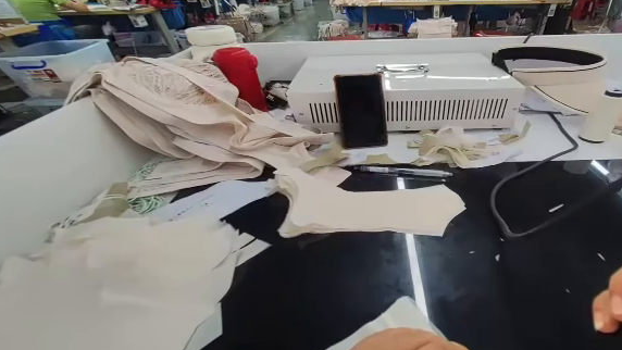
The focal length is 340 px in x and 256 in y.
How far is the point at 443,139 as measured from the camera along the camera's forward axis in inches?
19.80

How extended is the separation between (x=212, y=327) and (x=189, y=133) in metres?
0.338

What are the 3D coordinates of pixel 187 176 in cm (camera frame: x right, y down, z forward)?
(-17.1, -0.1, 53.4)

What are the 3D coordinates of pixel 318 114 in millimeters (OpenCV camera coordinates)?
(15, -136, 570)

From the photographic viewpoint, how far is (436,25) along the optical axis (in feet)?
7.673

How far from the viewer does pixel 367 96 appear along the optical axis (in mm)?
523

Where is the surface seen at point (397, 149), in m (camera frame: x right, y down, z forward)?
(0.141, -0.055, 0.530)

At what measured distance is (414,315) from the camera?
0.938ft

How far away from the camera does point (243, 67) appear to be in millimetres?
627

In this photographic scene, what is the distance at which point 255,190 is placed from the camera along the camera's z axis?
470 mm

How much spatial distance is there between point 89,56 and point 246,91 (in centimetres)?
200.3

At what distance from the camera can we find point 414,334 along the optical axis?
0.236 meters

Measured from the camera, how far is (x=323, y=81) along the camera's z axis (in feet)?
1.879

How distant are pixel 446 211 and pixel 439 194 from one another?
0.038 metres

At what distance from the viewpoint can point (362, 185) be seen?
1.478 ft

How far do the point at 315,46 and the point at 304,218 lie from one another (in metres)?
0.583
